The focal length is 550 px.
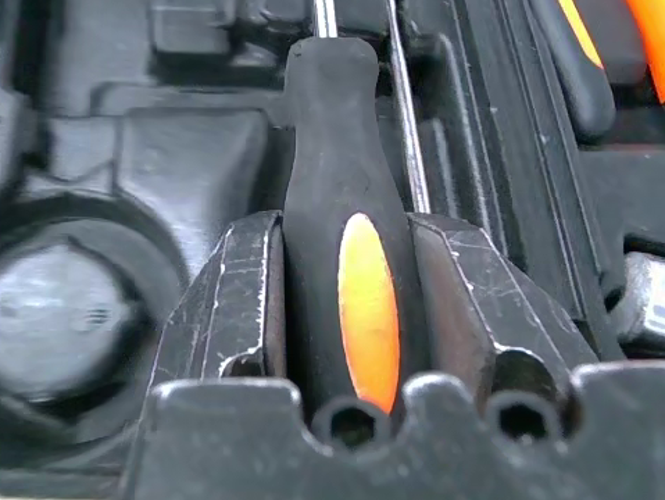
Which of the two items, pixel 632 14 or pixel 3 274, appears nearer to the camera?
pixel 3 274

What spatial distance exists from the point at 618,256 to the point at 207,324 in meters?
0.106

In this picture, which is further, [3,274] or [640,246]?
[640,246]

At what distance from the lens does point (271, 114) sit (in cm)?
15.2

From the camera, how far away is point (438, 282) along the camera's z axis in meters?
0.083

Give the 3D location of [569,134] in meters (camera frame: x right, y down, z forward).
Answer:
(0.060, -0.030, 0.140)

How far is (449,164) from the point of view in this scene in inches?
5.55

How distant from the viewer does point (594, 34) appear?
0.164m

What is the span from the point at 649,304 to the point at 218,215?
101 millimetres

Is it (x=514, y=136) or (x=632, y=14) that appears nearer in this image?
(x=514, y=136)

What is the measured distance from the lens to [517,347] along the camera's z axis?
0.064 m

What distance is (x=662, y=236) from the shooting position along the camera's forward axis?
137 mm

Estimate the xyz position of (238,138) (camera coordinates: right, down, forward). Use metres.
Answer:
(-0.023, -0.027, 0.129)

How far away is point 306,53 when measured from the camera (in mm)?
115

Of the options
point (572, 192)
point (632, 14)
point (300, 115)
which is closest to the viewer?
point (300, 115)

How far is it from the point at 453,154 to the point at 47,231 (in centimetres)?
10.0

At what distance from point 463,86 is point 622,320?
0.069 m

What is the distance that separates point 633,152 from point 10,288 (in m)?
0.153

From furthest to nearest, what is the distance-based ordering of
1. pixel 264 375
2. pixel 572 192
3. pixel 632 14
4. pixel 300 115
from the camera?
1. pixel 632 14
2. pixel 572 192
3. pixel 300 115
4. pixel 264 375

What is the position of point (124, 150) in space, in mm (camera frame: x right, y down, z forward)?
(-48, -23, 123)

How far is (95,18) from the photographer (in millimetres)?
157

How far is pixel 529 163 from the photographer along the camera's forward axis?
134mm
